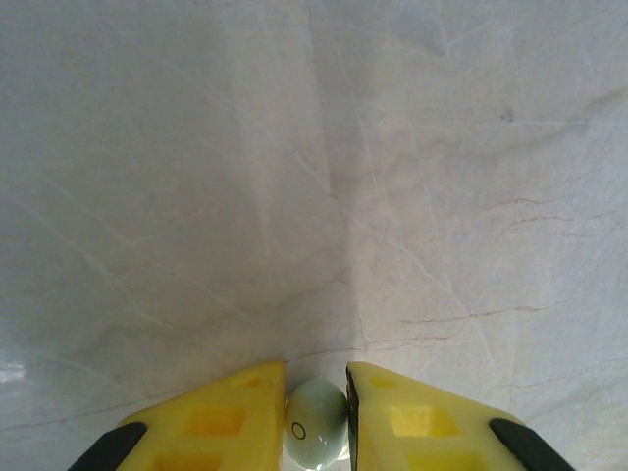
Point (158, 341) has a depth from the camera of 77 millimetres.
In camera coordinates, point (380, 201) has a depth of 88 millimetres.
Measured point to point, point (158, 341) and point (295, 78) are 58 millimetres apart.
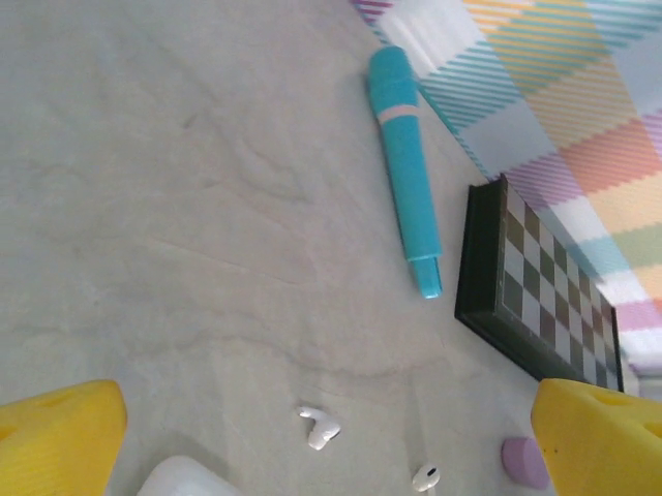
Point (22, 19) has a depth from the camera of 211 millimetres.
In camera coordinates, point (51, 334) has a depth of 188 millimetres.
Measured point to point, point (293, 65) and point (407, 393) are 290 millimetres apart.
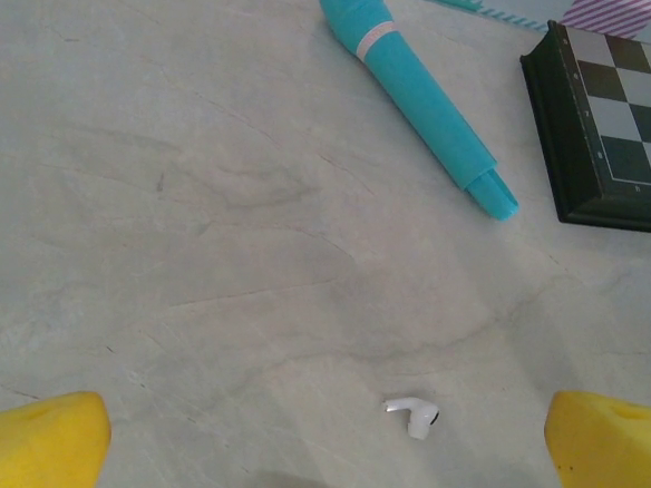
Point (506, 100) has a depth from the camera of 394 millimetres.
In camera coordinates, point (431, 341) has a depth of 284 millimetres.
Measured point to point, point (476, 191) and point (116, 249) are 248 millimetres apart.
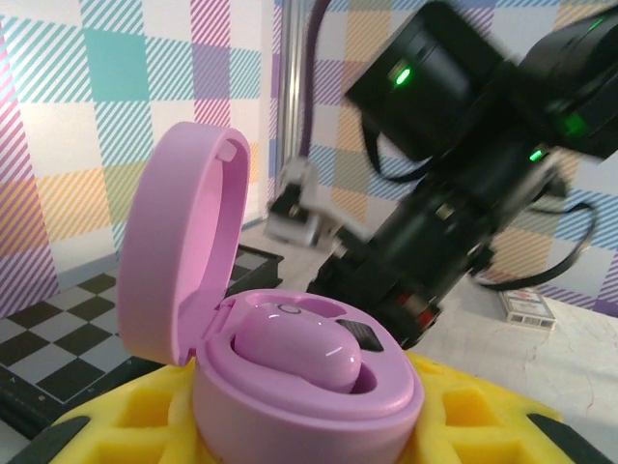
Point (551, 246) has a depth from the camera of 652 millimetres.
In camera coordinates, point (380, 277) has a depth of 189 millimetres.
Measured point to point, point (352, 47) and point (380, 277) are 679 millimetres apart.
